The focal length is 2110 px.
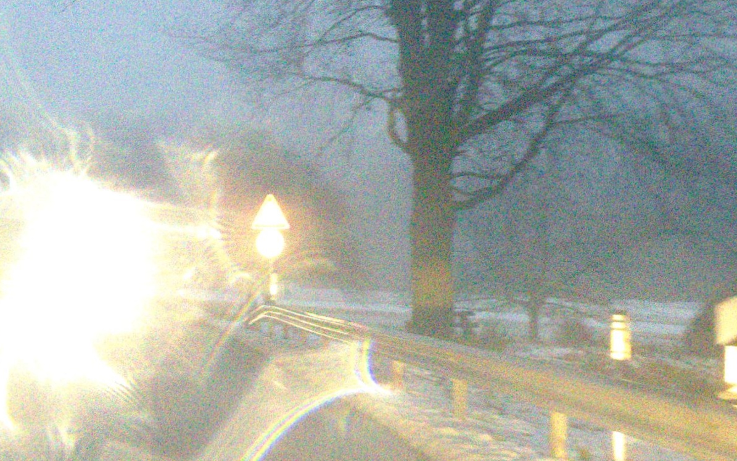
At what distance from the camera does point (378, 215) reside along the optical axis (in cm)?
4574

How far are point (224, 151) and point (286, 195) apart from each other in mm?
1652

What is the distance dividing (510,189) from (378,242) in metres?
18.1

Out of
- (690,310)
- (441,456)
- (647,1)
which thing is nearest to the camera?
(690,310)

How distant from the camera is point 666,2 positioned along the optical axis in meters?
27.7

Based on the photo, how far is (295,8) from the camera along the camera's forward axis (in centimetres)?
2538

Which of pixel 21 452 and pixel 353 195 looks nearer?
pixel 21 452

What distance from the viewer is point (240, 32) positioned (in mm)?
33047

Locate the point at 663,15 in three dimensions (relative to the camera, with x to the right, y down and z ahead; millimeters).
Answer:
(3868, -2794, 27886)

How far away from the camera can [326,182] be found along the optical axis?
45.9 meters

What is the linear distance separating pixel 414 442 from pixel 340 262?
2896 centimetres

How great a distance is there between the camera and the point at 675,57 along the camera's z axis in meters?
26.7

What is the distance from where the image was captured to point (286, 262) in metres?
45.9

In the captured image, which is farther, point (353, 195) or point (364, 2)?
point (353, 195)

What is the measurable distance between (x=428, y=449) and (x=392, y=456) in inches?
22.8

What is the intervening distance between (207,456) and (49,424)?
3640 mm

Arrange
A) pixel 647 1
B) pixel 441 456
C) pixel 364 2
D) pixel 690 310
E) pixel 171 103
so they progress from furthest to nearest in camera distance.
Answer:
pixel 171 103
pixel 647 1
pixel 364 2
pixel 441 456
pixel 690 310

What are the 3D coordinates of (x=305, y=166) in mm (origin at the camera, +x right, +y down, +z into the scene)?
(-1357, -1386, 45749)

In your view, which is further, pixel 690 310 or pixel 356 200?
pixel 356 200

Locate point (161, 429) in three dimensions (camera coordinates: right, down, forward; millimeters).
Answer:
(-1745, 1673, 17798)

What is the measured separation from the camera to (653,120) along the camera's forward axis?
88.8ft

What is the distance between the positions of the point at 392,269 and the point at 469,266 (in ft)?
54.3

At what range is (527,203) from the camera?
27.8 meters
